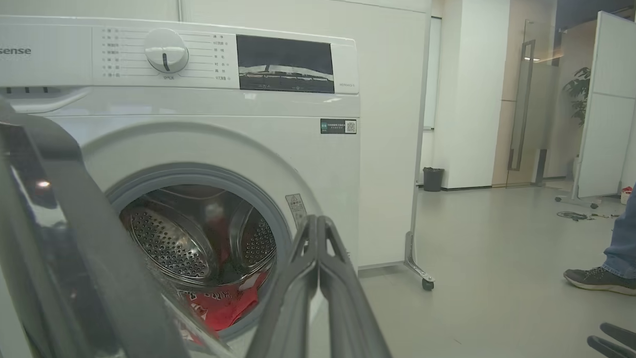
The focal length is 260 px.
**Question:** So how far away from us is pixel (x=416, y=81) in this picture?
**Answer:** About 1.00 m.

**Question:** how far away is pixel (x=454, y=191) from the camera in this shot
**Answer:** About 2.76 m.

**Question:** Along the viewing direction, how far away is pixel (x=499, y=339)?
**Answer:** About 0.75 m.

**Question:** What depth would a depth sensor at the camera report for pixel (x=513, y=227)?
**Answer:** About 1.71 m.

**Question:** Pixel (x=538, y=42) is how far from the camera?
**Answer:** About 2.68 m.

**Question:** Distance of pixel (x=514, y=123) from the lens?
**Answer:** About 2.71 m.

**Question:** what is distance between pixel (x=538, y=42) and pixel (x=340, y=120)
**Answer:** About 3.47 m.

